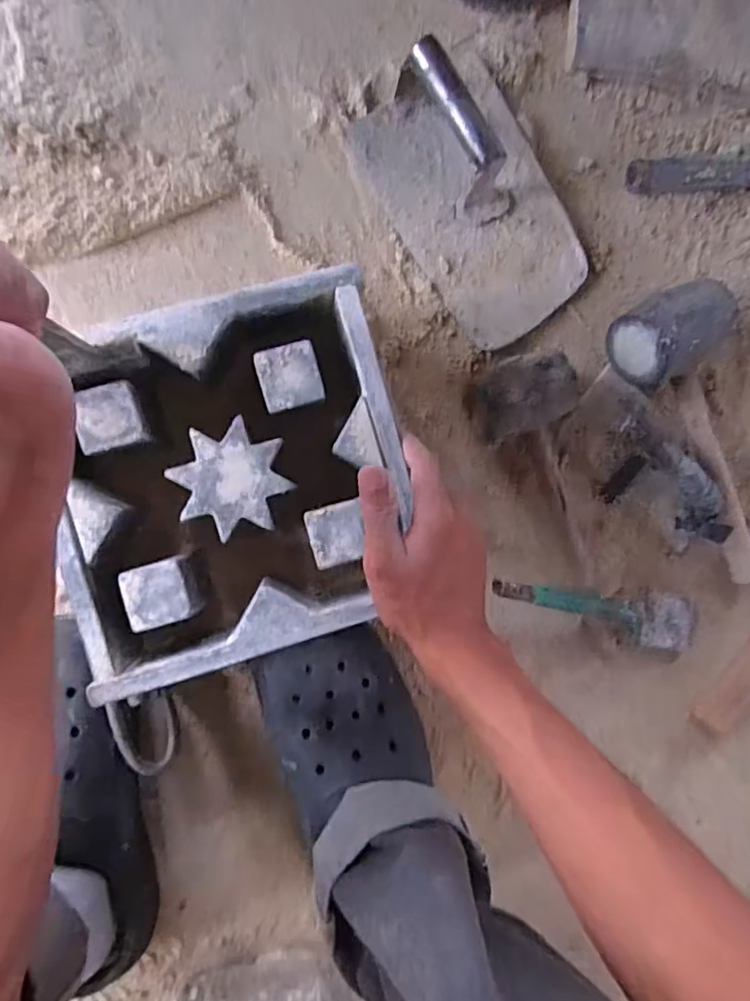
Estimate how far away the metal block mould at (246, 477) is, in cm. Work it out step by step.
Edge pixels: (185, 302), (260, 658)
Actual size ≈ 25.3 cm
Size in pixels = √((260 - 185)² + (658 - 302)²) = 364 px
Focal length ≈ 610 px
Distance = focal length × actual size / size in pixels = 610 × 25.3 / 364 = 42.4 cm
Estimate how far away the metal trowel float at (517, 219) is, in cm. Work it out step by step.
Edge pixels: (406, 63), (555, 312)
Actual size ≈ 24.2 cm
Size in pixels = √((555 - 406)² + (312 - 63)²) = 290 px
Distance = focal length × actual size / size in pixels = 610 × 24.2 / 290 = 50.9 cm
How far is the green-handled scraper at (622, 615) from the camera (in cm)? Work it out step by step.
Edge pixels: (491, 591), (695, 624)
Actual size ≈ 19.0 cm
Size in pixels = √((695 - 491)² + (624 - 591)²) = 207 px
Distance = focal length × actual size / size in pixels = 610 × 19.0 / 207 = 56.0 cm
